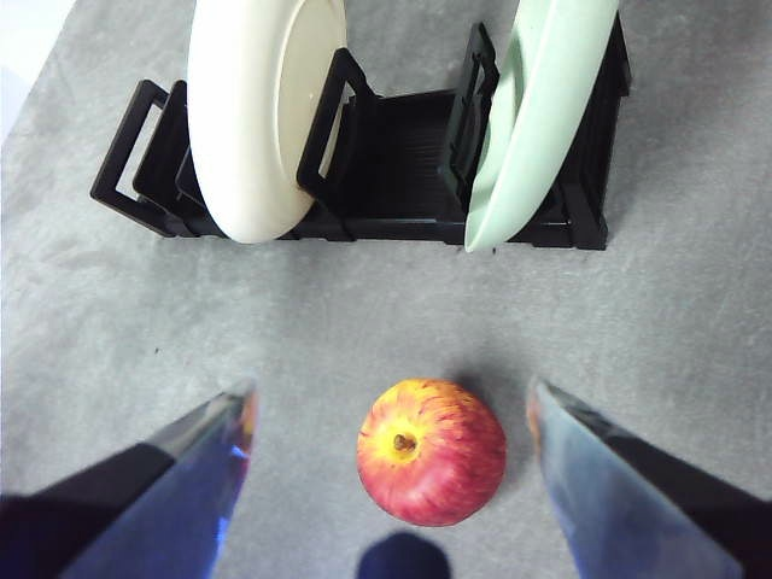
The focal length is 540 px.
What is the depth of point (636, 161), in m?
0.324
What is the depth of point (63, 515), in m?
0.064
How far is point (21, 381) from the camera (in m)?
0.541
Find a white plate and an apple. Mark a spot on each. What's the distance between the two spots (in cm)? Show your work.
White plate: at (261, 54), depth ~ 26.9 cm
Apple: at (432, 443), depth ~ 25.3 cm
Difference across the image ~ 20.5 cm
Depth difference = 26.9 - 25.3 = 1.6 cm
Total distance = sqrt(difference across the image**2 + depth difference**2) = sqrt(20.5**2 + 1.6**2) = 20.6 cm
